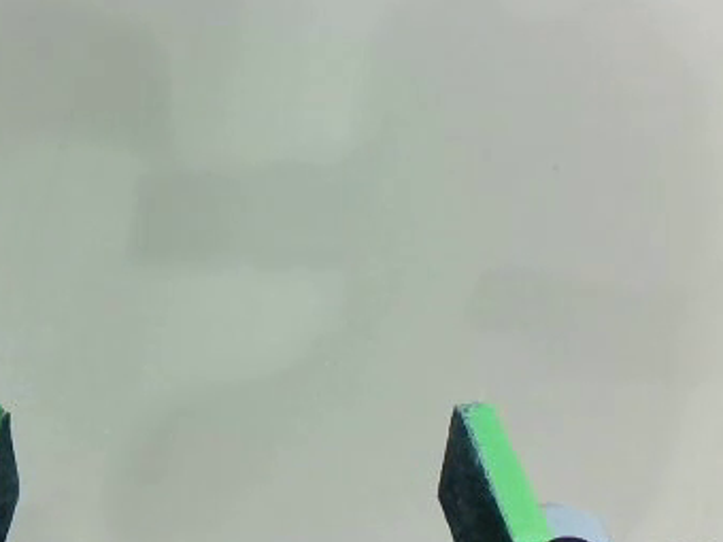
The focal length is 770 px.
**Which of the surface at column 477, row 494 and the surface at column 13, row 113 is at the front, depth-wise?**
The surface at column 477, row 494

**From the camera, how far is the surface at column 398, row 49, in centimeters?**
25.9 cm

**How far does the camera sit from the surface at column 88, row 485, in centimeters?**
24.8 cm

